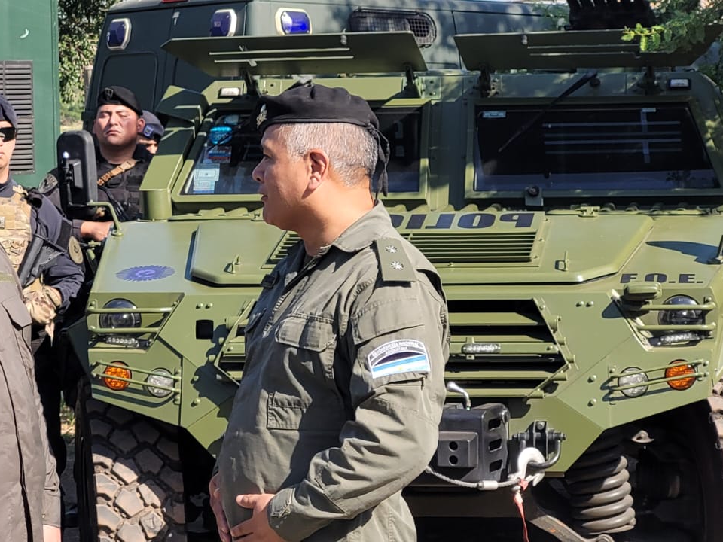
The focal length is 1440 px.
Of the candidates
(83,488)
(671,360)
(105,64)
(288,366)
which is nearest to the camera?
(288,366)

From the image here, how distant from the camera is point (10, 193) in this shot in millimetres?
5381

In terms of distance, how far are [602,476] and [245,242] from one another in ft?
5.14

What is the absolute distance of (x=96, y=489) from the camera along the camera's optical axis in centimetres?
476

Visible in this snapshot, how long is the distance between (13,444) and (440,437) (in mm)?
1513

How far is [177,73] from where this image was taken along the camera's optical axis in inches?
410

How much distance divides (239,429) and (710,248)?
282 centimetres

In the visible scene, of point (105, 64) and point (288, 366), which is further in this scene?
point (105, 64)

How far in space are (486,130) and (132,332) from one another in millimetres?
2043

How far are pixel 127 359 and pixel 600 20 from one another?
355 cm

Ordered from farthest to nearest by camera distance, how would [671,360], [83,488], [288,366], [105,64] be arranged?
[105,64] > [83,488] > [671,360] > [288,366]

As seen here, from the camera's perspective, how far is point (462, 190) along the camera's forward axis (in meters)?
5.94

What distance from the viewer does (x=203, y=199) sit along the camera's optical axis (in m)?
5.94

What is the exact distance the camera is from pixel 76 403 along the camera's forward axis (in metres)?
5.41

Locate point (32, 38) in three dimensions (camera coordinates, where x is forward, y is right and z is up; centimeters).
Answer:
(1112, -255, 180)

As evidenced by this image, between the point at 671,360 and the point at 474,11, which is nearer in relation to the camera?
the point at 671,360

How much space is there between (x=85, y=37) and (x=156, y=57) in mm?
6504

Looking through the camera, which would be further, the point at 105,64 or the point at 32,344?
the point at 105,64

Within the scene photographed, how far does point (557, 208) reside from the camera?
5.85 meters

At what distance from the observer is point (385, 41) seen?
5805mm

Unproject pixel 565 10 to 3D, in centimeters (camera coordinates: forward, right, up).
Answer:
(1060, 150, 191)

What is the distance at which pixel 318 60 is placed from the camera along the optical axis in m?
6.11

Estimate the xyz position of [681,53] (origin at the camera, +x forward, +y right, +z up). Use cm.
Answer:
(612, 135, 92)
